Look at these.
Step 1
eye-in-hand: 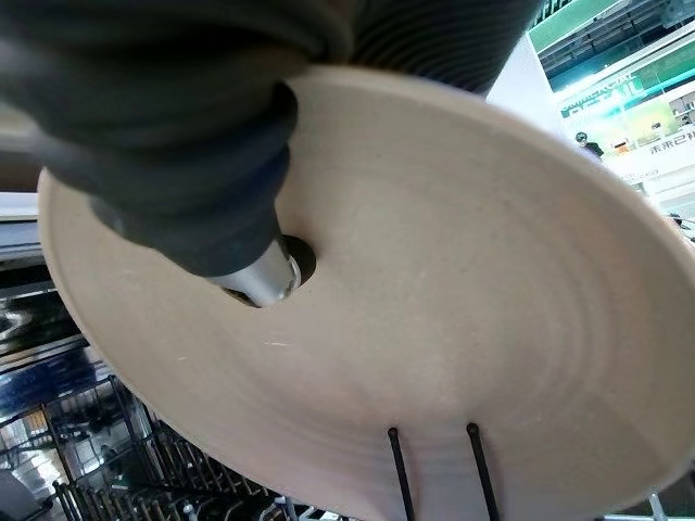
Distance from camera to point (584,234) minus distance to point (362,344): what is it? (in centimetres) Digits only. -7
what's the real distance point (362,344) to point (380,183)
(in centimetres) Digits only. 7
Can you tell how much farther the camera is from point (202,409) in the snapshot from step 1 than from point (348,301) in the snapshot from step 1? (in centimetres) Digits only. 7
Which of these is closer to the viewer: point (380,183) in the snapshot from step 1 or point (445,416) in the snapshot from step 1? point (380,183) in the snapshot from step 1
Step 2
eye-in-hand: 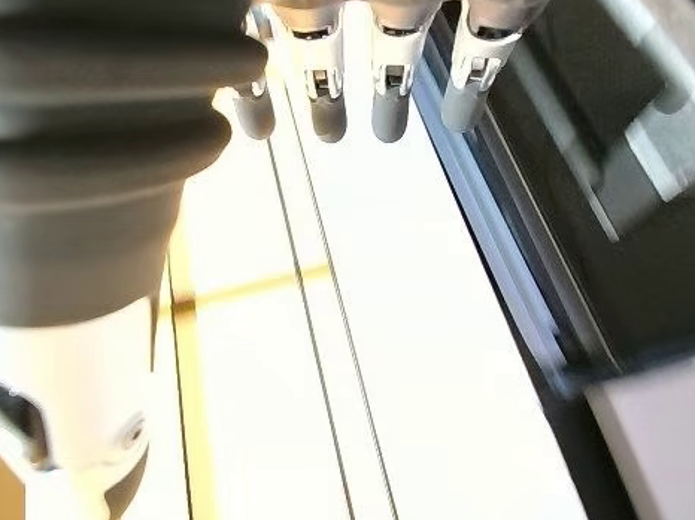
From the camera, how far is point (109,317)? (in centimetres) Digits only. 6
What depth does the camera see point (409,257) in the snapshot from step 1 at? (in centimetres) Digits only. 9
